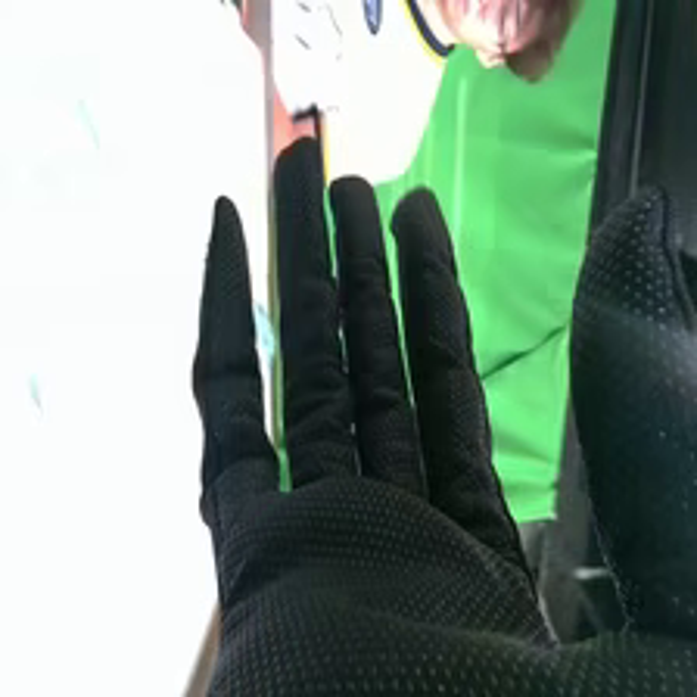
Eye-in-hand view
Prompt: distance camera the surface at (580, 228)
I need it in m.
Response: about 1.440 m

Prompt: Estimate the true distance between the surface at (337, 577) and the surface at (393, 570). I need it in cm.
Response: about 1.2 cm

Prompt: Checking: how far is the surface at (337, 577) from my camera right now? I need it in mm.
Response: about 73 mm

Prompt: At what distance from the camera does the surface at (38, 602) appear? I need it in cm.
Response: about 14.9 cm

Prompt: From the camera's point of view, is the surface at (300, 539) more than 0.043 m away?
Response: yes

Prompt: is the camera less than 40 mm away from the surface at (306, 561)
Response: no

